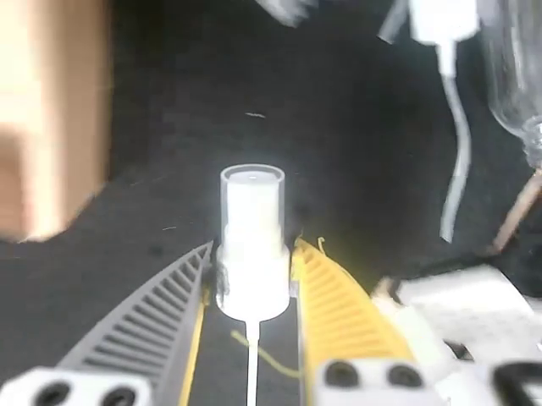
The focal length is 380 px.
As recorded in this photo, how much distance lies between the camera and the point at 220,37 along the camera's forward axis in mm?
171

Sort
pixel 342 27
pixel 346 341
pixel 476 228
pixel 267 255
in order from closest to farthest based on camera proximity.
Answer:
pixel 346 341
pixel 267 255
pixel 342 27
pixel 476 228

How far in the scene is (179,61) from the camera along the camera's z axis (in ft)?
0.58

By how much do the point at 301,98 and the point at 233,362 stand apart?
0.17 metres

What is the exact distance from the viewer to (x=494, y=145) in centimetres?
19.0

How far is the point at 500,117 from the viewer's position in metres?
0.18

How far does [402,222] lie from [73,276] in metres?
0.19

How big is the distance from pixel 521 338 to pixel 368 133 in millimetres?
162

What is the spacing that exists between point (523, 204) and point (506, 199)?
0.41 inches

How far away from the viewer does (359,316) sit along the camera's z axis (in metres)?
0.10

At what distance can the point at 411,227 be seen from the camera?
0.21m

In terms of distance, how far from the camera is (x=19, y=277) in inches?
8.92

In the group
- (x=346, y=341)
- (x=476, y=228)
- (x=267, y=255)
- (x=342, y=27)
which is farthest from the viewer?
(x=476, y=228)

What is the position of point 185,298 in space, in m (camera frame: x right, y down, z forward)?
(-0.020, 0.028, 0.105)

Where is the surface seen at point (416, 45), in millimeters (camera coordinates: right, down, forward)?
(69, -67, 171)

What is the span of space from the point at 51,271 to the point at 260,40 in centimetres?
17.4

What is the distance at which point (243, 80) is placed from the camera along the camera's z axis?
7.04 inches

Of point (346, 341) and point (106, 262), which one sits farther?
point (106, 262)

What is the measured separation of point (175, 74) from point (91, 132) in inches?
1.81

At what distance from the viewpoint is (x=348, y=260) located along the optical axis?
220 mm

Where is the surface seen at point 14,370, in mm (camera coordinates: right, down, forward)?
(-165, 117, 258)

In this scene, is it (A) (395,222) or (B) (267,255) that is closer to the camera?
(B) (267,255)

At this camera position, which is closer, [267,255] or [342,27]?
[267,255]
